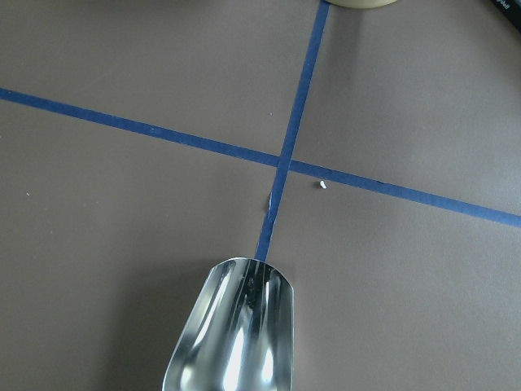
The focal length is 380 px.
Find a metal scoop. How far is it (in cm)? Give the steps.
Pixel: (234, 346)
Opposite edges: (186, 324), (292, 324)
Size in the image = 292 - 186 = 106 px
Physical size ≈ 8.8 cm
Distance = focal length × physical size / size in the image = 380 × 8.8 / 106 = 31.5 cm
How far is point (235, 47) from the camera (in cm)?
34.6
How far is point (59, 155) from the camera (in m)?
0.337
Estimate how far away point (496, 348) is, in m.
0.323
